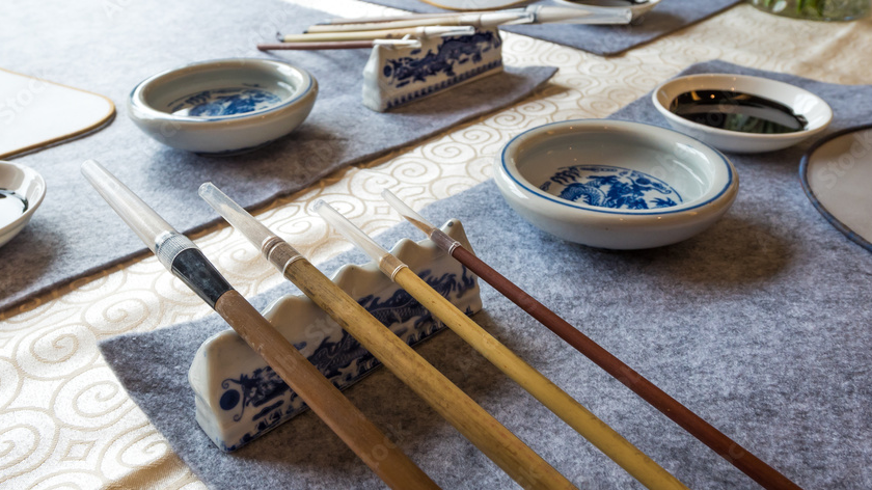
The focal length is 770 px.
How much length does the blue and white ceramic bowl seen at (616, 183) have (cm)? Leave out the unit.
11.6

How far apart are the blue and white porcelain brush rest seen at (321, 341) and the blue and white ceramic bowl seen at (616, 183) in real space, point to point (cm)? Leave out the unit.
18.5

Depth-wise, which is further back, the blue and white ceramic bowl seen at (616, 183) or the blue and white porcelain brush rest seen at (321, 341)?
blue and white ceramic bowl

